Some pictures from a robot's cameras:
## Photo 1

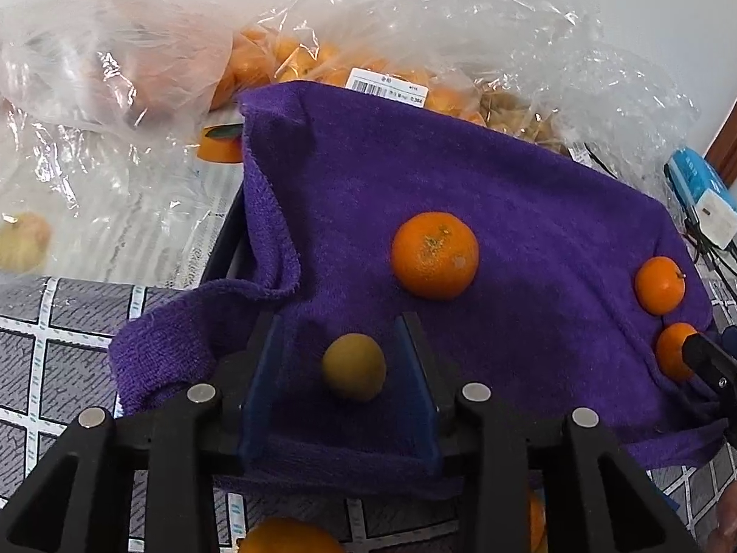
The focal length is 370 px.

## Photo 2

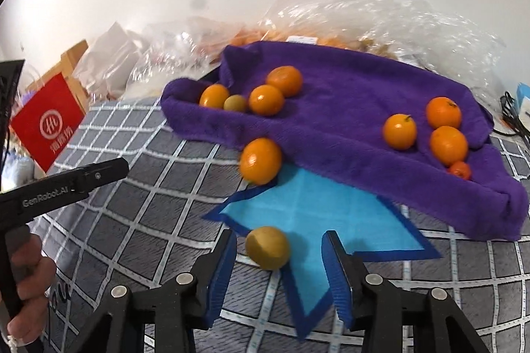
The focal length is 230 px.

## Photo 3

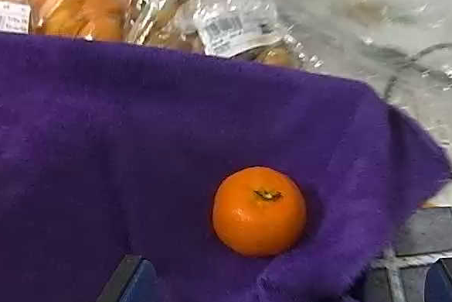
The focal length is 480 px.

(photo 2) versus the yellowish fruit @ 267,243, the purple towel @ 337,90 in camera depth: farther
